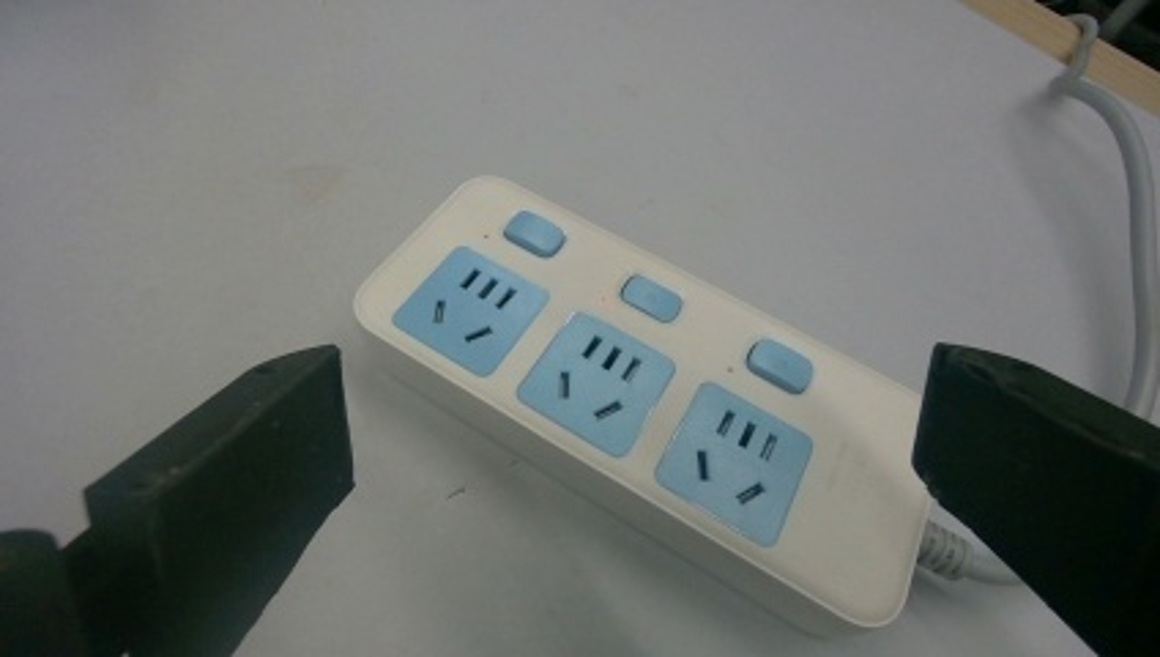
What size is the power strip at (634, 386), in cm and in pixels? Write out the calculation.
Real size ≈ 16.2 cm
Edges: (395, 254), (917, 543)
Size in pixels = sqrt((917 - 395)^2 + (543 - 254)^2) = 597 px
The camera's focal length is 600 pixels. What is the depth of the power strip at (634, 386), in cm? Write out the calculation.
Depth = focal length * real size / size in pixels = 600 * 16.2 / 597 = 16.3 cm
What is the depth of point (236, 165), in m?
0.229
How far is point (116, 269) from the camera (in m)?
0.201
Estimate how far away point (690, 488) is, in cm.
15.0
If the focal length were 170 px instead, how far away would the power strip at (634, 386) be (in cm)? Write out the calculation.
Depth = focal length * real size / size in pixels = 170 * 16.2 / 597 = 4.6 cm
